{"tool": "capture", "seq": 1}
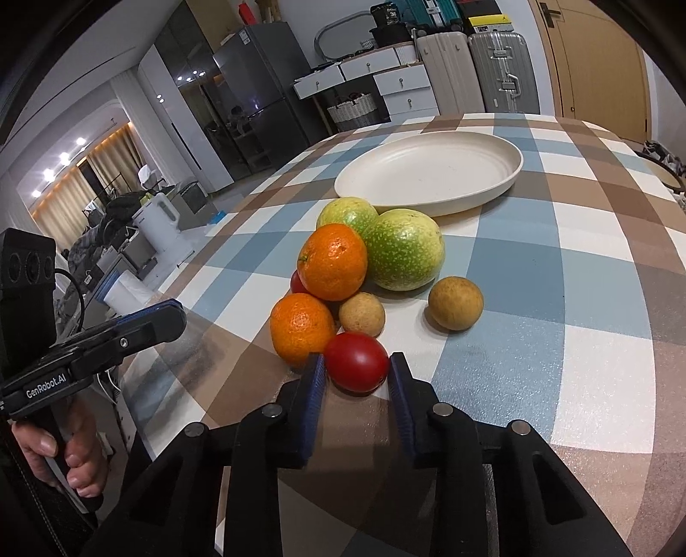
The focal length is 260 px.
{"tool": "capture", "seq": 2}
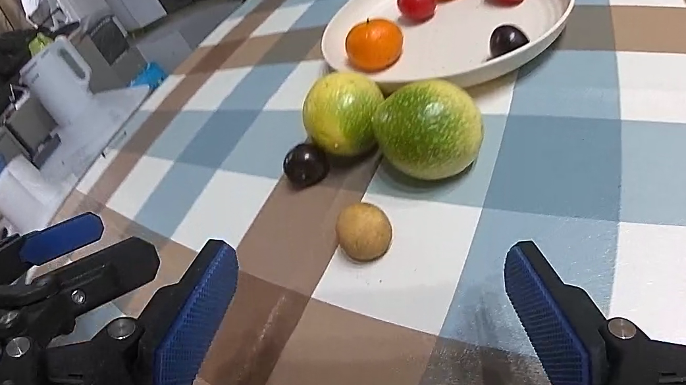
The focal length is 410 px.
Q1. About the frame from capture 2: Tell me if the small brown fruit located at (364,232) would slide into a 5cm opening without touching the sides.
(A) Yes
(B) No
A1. A

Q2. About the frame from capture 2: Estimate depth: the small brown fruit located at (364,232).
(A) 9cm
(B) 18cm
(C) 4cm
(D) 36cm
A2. B

